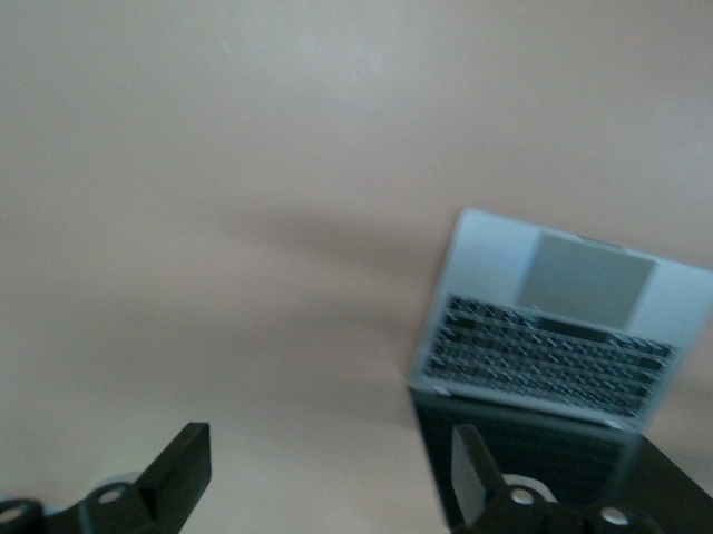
> Based on the image, should the gripper go left or right to approach the keyboard at pixel (488, 345)?
right
> The gripper stays where it is. In which sideways direction in the picture should the laptop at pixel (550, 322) be moved to line up with it?
left
